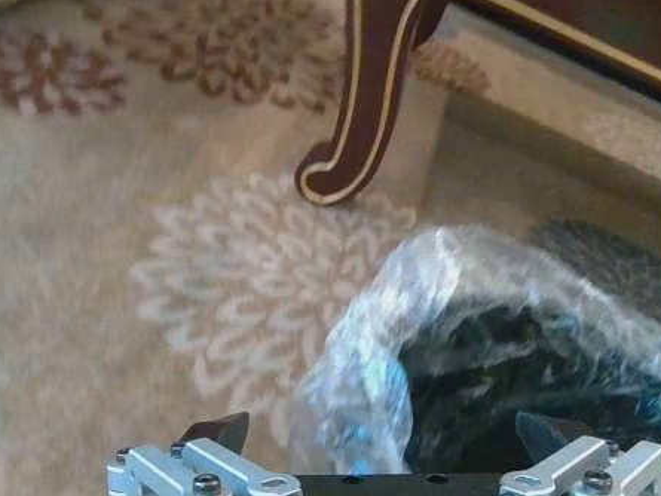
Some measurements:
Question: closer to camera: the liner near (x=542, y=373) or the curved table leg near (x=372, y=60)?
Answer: The liner.

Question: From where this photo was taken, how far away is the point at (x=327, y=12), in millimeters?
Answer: About 1366 millimeters.

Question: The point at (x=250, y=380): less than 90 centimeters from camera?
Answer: Yes.

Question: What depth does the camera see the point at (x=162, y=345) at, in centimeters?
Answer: About 54.7 centimeters.

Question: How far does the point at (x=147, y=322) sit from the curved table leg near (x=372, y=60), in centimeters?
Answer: About 37.6 centimeters.

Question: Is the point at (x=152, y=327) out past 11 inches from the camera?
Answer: Yes.

